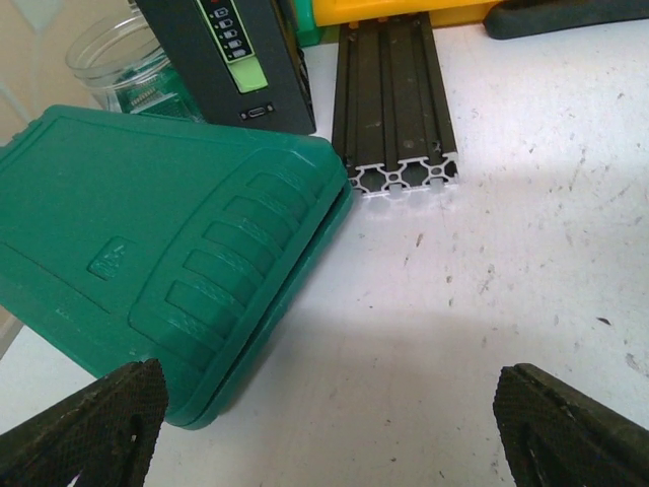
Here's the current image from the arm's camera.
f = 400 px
* **less depth (the black aluminium extrusion at [390, 101] vs the green case at [152, 264]):** green case
* **the spot at [364, 268] camera distance (cm):** 17.5
* **far object the spot at [59, 163] vs the spot at [332, 386]:** spot at [59, 163]
* **nearer to lens (the spot at [606, 434] / the spot at [52, 141]):** spot at [606, 434]
* **range to the spot at [328, 217] (cm):** 17.0
* **viewer distance to the spot at [265, 371] (cm):** 15.9
* **Euclidean distance the green case at [152, 264] to the black aluminium extrusion at [390, 101] (cm):** 14.5
* **the spot at [59, 163] to the spot at [364, 268] dist (cm):** 17.3
